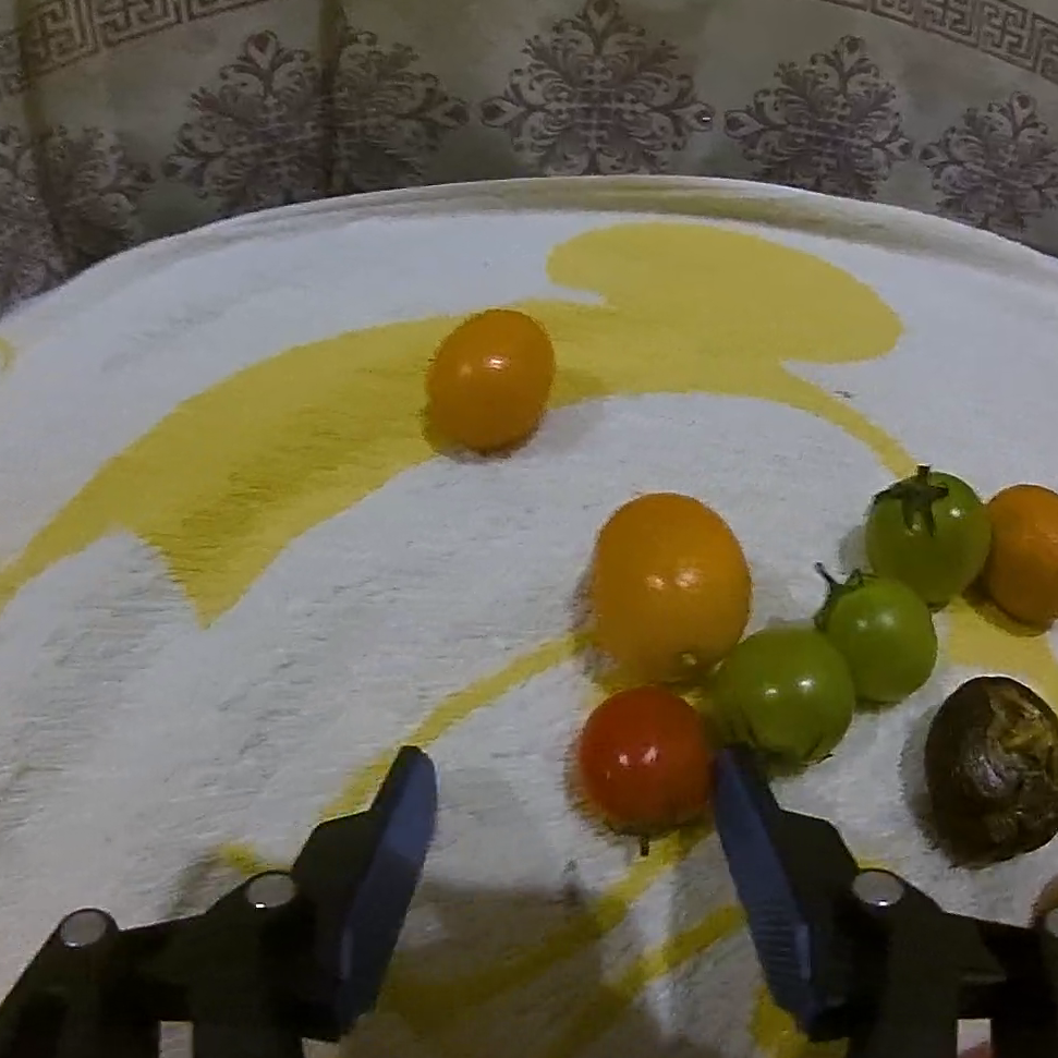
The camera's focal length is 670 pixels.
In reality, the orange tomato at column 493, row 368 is 33 mm wide.
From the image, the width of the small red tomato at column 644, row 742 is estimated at 24 mm.
